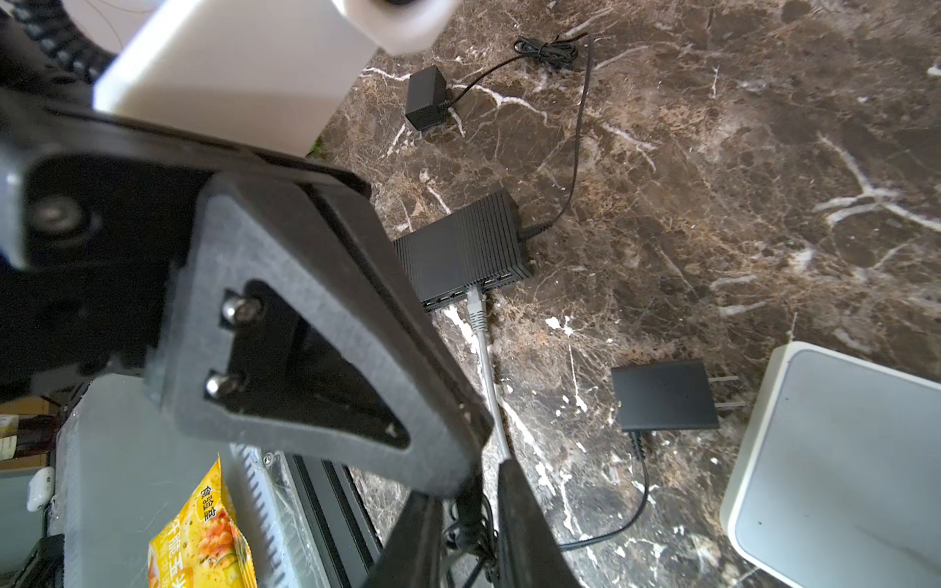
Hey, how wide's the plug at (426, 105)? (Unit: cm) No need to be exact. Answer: 4
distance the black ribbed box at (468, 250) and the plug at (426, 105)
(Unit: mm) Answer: 167
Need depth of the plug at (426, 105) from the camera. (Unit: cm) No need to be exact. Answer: 33
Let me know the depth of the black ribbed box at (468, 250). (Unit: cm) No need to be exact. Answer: 27
